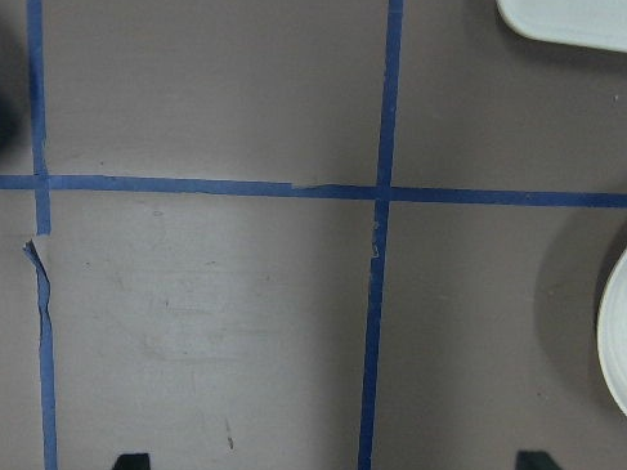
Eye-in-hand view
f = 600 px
How far is the spot at 236,53 from where the picture was taken? (in metres)
=> 0.410
Range to the spot at 438,334? (in metres)
=> 0.447
I want to know how far the spot at 364,457 is from the camera. (in metres)
=> 0.460
So how far away from us is the spot at 133,401 in this picture? (in metres)
=> 0.445
How far do you reckon the spot at 469,375 is from the spot at 236,53? (in metres)
=> 0.289
